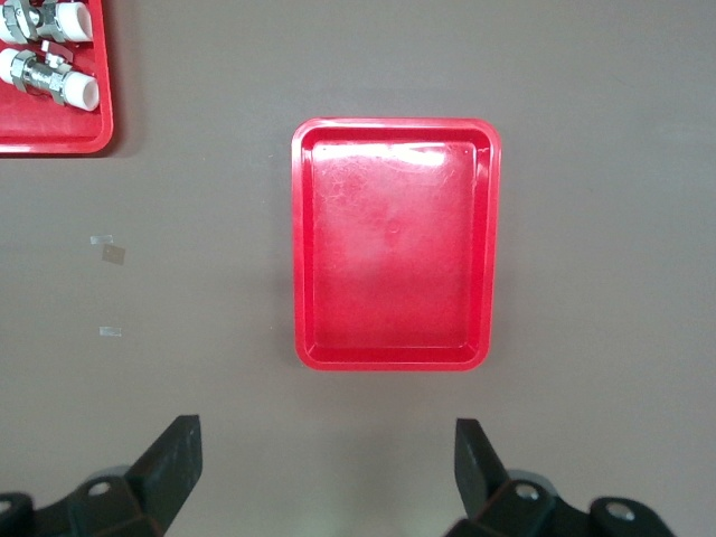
the tray at (397,258) camera range = 0.594m
the spot at (199,311) observed depth = 0.608m
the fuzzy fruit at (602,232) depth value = not in view
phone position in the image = not found
the spot at (134,345) depth estimate = 0.616m
